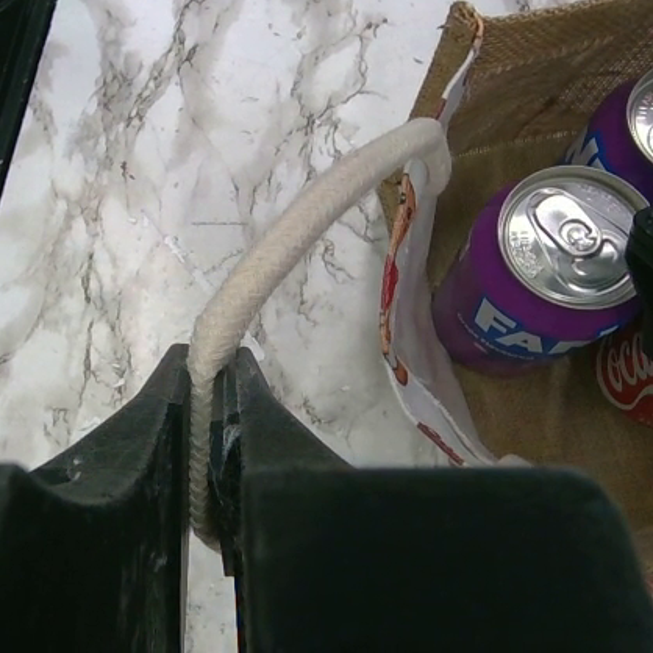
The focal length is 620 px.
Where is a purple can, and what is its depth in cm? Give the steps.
Position in the image: (538, 285)
Endpoints: (503, 191), (581, 346)
Span in the image = sqrt((581 - 503)**2 + (346 - 191)**2) = 174 px
Physical span ~ 6.3 cm
Distance from the camera = focal length * physical span / span in the image = 620 * 6.3 / 174 = 22.4 cm
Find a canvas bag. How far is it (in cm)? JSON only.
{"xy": [517, 83], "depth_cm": 25.1}
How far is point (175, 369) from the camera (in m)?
0.12
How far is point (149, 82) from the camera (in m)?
0.39
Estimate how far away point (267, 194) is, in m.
0.36
